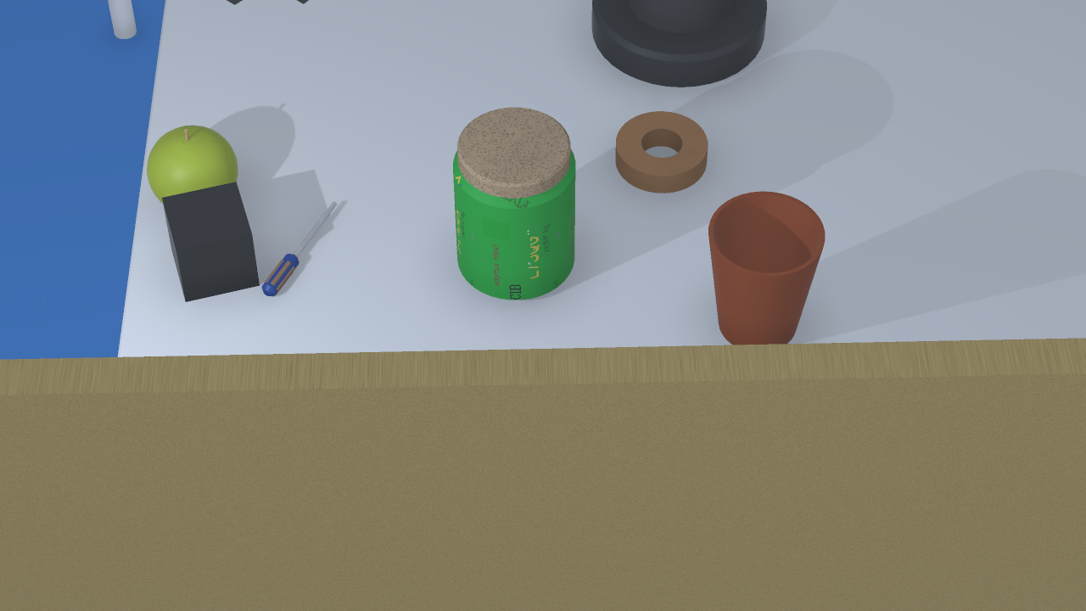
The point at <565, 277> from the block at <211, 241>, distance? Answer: about 0.9 ft
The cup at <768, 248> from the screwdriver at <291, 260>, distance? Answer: about 1.2 ft
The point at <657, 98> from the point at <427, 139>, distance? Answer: about 0.6 ft
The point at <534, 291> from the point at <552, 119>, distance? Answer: about 0.4 ft
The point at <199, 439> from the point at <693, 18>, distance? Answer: about 3.0 ft
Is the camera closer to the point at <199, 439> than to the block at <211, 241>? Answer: yes
